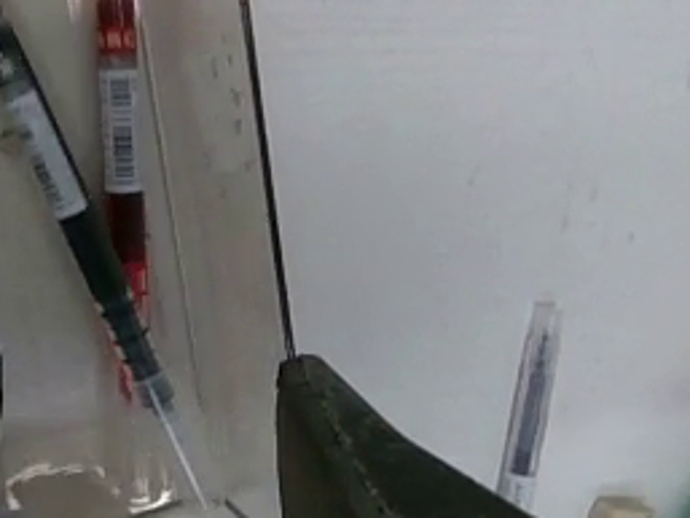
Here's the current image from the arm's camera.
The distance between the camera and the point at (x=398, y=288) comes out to 31.3cm.
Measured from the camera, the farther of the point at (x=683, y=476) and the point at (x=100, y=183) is the point at (x=683, y=476).
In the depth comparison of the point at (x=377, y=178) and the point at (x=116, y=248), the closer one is the point at (x=116, y=248).
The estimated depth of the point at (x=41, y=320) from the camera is 25.7cm.
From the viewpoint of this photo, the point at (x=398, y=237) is 30.9cm away.
